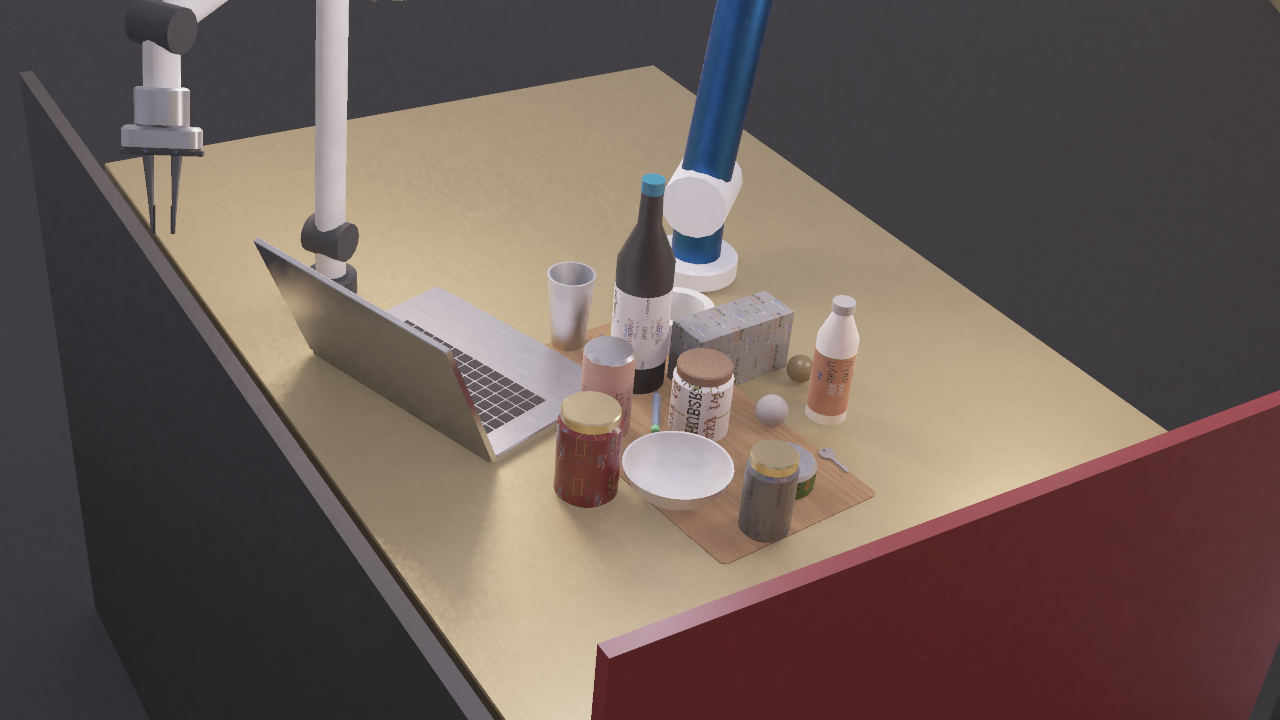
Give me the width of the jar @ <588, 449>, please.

0.08 m

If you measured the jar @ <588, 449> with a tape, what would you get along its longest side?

0.14 m

